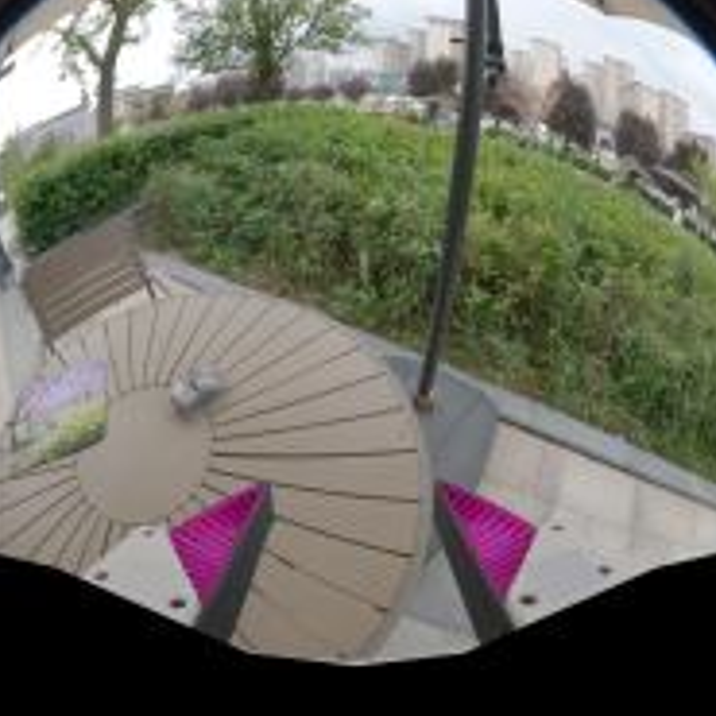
[request] What depth would a depth sensor at the camera report for the point at (505,330)?
[reply] 4.9 ft
[request] What distance separates the point at (137,145) from the camera?
[reply] 8.0 ft
[request] Estimate the distance between the camera and the point at (481,439).
[reply] 4.3 ft
